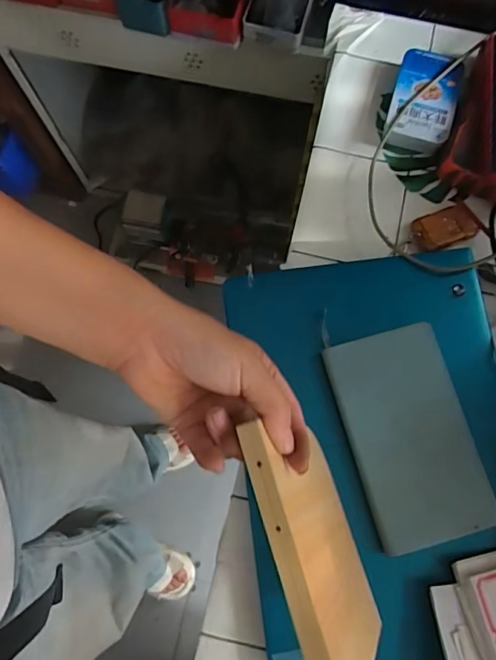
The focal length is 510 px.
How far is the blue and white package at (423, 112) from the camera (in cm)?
52.0
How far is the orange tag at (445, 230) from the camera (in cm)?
49.5
